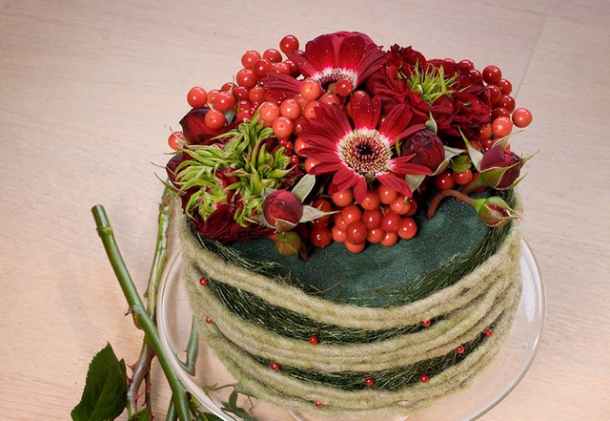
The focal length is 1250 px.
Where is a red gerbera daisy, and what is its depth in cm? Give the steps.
Position in the image: (361, 146)
Edge pixels: (303, 132), (429, 168)
Size in the image = √((429 - 303)² + (168 - 132)²) = 131 px
Physical size ≈ 6.8 cm
Depth = focal length · physical size / size in the image = 1250 · 6.8 / 131 = 64.9 cm
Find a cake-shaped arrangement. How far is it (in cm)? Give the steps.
Position in the image: (350, 224)
Edge pixels: (338, 32), (364, 416)
Size in the image = √((364 - 338)² + (416 - 32)²) = 385 px
Physical size ≈ 20.7 cm
Depth = focal length · physical size / size in the image = 1250 · 20.7 / 385 = 67.2 cm
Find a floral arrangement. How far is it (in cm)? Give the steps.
Position in the image: (344, 143)
Edge pixels: (167, 166), (530, 120)
Size in the image = √((530 - 167)² + (166 - 120)²) = 366 px
Physical size ≈ 19.4 cm
Depth = focal length · physical size / size in the image = 1250 · 19.4 / 366 = 66.3 cm
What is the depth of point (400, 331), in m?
0.674
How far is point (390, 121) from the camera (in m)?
0.653
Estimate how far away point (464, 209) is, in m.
0.693
